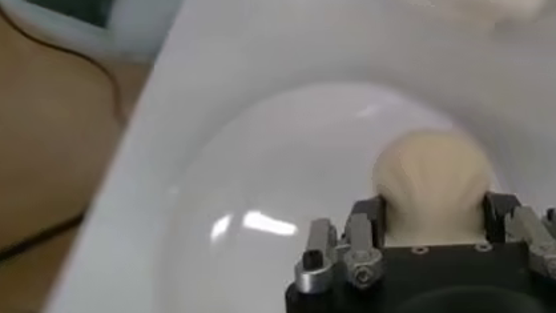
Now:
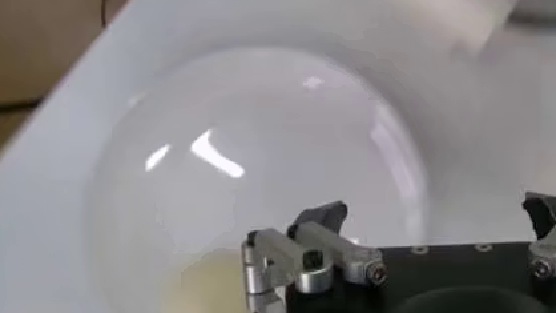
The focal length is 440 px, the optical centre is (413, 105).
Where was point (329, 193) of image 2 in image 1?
hidden
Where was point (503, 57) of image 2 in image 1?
[542, 32]
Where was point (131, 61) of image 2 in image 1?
[165, 146]
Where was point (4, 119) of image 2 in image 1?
[52, 243]
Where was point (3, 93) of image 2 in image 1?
[45, 218]
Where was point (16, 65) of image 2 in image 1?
[50, 187]
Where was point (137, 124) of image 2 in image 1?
[190, 209]
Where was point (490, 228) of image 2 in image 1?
out of view
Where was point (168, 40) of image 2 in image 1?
[197, 113]
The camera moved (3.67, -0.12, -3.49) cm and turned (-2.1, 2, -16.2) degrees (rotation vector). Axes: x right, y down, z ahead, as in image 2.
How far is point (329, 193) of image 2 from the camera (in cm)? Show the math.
Match in image 1: hidden, so can't triangulate
Estimated depth ≈ 45.0 cm
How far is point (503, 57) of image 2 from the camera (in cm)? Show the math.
Match in image 1: (542, 32)
Lens distortion: small
With the camera's turn undone = (542, 32) rotated by (2.1, -2, 16.2) degrees = (544, 53)
Shift in x = 544 - 503 = 41 px
Pixels from centre = 544 - 413 = 131 px
Depth = (focal length × move right - pixels from centre × move ahead) / shift = (440 × 3.67 - 131 × (-3.49)) / 41 = (1614.8 - (-457.19)) / 41 = 2071.99 / 41 = 50.5 cm
